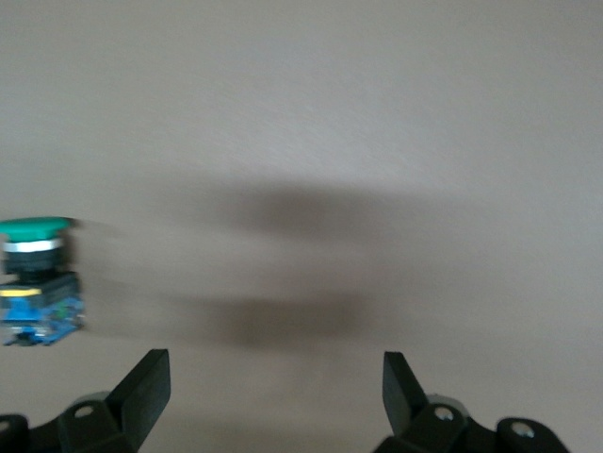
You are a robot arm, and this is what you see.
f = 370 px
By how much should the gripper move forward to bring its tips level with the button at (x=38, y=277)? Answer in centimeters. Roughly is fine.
Roughly 6 centimeters ahead of the tips.

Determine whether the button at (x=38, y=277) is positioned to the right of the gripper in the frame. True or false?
false

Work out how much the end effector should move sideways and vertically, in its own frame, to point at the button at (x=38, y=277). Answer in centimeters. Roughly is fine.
The gripper should go 15 centimeters left and 2 centimeters up.

